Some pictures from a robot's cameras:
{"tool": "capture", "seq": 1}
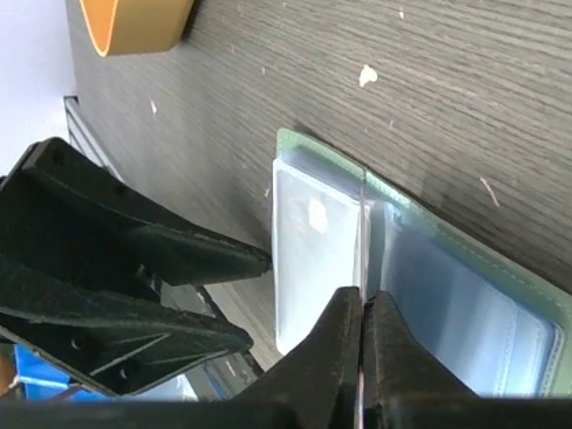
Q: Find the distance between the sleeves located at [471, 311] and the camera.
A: The estimated depth of the sleeves located at [471, 311] from the camera is 15.8 cm.
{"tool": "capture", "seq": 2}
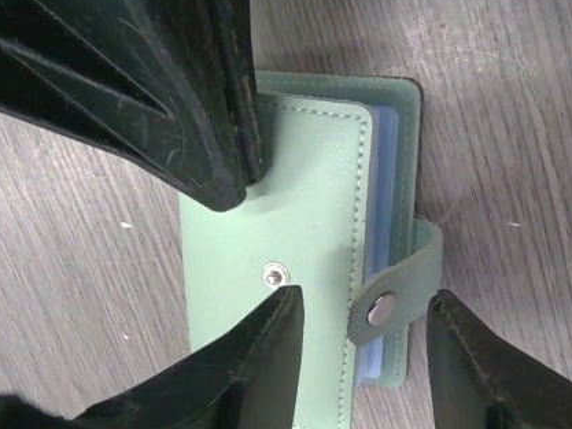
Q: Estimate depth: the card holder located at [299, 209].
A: The card holder located at [299, 209] lies at roughly 16.5 cm from the camera.
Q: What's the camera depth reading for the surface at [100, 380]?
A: Looking through the camera, the surface at [100, 380] is about 26.6 cm away.
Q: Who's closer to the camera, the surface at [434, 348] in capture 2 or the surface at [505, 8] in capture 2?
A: Of the surface at [434, 348] in capture 2 and the surface at [505, 8] in capture 2, the camera is closer to the surface at [434, 348] in capture 2.
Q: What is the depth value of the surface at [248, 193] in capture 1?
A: The surface at [248, 193] in capture 1 appears at a camera distance of 31.6 cm.
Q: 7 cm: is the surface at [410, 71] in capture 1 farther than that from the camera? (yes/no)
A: yes
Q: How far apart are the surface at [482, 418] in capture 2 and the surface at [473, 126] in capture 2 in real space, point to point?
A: Going straight from the surface at [482, 418] in capture 2 to the surface at [473, 126] in capture 2 covers 11.3 cm.
